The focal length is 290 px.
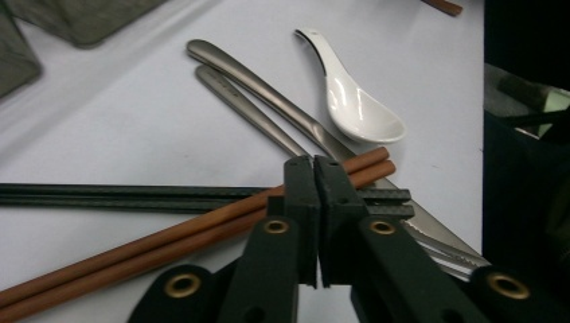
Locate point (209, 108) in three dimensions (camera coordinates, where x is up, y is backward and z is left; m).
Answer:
(0.032, -0.177, 0.045)

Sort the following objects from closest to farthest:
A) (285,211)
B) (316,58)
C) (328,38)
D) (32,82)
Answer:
(285,211)
(32,82)
(316,58)
(328,38)

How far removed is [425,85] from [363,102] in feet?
0.247

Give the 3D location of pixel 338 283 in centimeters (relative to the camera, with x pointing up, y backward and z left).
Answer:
(-3.3, -7.8, -1.5)

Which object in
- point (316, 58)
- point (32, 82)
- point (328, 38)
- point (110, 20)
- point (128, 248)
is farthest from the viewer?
point (328, 38)

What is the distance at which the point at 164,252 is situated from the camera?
11.8 cm

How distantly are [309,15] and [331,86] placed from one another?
108 millimetres

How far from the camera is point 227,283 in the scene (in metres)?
0.061

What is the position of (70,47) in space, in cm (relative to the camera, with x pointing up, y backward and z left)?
(7.2, -18.4, 13.6)

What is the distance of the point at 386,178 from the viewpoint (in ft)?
0.544

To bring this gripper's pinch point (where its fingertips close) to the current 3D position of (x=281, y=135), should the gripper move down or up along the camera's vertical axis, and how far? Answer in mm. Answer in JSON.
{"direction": "up", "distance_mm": 21}

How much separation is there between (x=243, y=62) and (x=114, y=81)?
0.273ft

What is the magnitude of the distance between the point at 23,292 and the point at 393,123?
7.44 inches

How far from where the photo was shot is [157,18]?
218mm

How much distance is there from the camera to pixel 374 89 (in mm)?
215

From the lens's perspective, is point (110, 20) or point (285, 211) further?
point (110, 20)

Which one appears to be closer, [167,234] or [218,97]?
[167,234]

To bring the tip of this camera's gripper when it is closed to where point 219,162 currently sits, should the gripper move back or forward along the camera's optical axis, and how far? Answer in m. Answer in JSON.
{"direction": "forward", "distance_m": 0.044}

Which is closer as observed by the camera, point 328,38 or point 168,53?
point 168,53

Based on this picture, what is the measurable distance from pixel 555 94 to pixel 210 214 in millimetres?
1733

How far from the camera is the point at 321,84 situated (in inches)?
8.17

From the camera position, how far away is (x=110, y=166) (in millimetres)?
144

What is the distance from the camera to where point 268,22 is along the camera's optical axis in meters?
0.242

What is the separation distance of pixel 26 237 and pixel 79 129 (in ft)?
0.192

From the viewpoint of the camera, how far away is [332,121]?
0.616 ft

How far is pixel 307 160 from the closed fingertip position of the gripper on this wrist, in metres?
0.012

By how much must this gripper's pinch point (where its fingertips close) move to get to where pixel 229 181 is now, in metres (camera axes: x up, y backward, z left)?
(-0.004, -0.038, 0.039)
